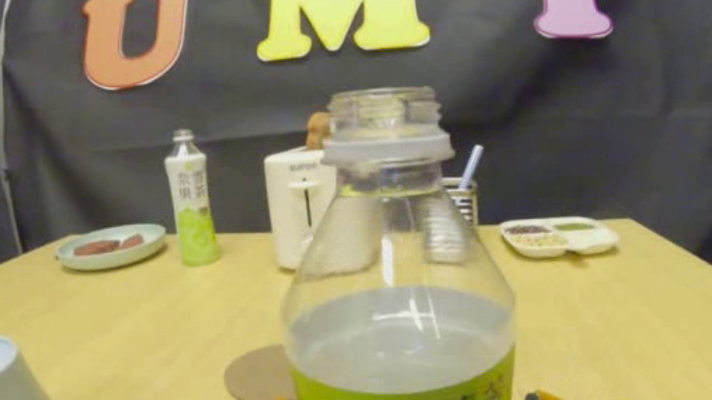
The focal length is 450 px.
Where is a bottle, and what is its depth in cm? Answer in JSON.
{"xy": [399, 302], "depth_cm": 10.7}
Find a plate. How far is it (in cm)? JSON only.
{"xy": [555, 235], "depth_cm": 58.8}
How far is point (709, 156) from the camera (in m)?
0.683
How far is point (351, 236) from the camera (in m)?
0.114
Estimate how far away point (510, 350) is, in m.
0.112
